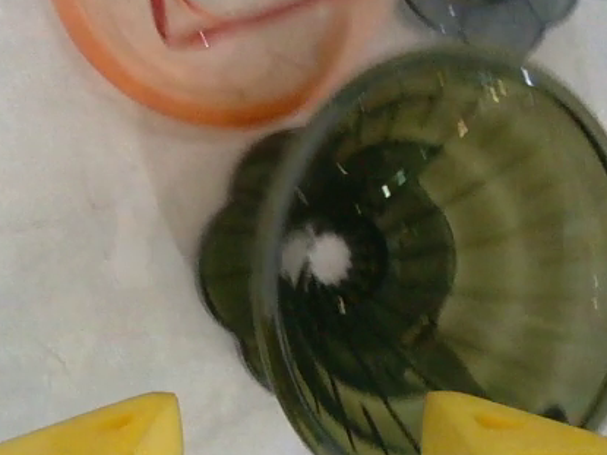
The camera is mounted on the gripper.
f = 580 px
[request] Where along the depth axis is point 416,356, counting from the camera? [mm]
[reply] I'd say 175 millimetres.
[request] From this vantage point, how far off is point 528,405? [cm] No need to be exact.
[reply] It's roughly 15 centimetres from the lens.
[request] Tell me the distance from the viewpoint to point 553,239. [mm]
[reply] I'd say 161 millimetres.
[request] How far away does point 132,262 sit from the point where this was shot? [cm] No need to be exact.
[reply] Estimated at 18 centimetres.
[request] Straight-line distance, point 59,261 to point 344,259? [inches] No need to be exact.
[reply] Straight line: 4 inches.
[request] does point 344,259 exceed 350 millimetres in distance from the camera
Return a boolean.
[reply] False
